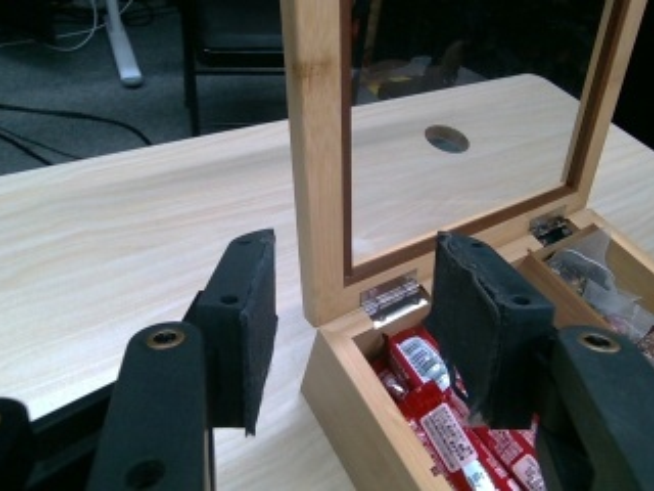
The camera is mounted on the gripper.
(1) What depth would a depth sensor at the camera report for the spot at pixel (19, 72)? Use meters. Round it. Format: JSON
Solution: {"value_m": 1.48}
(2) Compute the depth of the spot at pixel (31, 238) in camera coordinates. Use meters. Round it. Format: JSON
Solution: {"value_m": 0.31}
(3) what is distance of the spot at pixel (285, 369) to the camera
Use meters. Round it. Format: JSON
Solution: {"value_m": 0.28}
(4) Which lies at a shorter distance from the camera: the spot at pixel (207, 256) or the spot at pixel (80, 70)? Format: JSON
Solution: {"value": "spot at pixel (207, 256)"}
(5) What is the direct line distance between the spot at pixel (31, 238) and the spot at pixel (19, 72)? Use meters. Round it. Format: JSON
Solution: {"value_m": 1.55}
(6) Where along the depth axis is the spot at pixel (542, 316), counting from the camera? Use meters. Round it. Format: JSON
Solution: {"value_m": 0.07}
